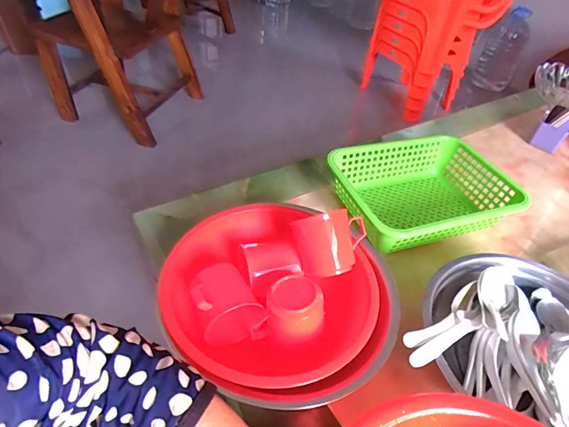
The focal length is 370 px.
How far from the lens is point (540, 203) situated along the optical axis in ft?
2.34

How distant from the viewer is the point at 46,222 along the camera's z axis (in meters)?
1.52

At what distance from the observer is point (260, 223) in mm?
535

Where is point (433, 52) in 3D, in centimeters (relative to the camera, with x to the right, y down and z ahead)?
(73.8, -79.7, 182.0)

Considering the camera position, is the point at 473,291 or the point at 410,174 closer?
the point at 473,291

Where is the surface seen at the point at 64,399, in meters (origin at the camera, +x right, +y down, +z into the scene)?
(-0.135, 0.114, 0.226)

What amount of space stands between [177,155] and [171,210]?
1.00m

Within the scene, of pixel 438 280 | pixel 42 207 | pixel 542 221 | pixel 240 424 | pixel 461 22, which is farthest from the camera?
pixel 461 22

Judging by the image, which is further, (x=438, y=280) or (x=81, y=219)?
(x=81, y=219)

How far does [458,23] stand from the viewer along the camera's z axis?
5.550ft

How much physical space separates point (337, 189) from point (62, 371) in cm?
51.7

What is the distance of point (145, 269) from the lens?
1649 millimetres

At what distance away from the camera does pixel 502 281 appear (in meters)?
0.51

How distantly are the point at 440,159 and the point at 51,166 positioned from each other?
139.2 centimetres

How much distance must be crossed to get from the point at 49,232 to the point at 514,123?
1725 millimetres

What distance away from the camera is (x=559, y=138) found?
86.6 centimetres

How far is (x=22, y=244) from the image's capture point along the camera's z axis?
1546mm

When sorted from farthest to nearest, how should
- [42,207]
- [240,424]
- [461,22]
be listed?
[461,22], [42,207], [240,424]

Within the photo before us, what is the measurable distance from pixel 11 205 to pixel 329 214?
153.1cm

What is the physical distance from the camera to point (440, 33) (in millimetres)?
1766

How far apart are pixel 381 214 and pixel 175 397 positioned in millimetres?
491

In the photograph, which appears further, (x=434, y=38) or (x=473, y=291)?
(x=434, y=38)

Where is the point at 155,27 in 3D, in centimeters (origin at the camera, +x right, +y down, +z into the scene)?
(-54.4, -78.5, 155.2)
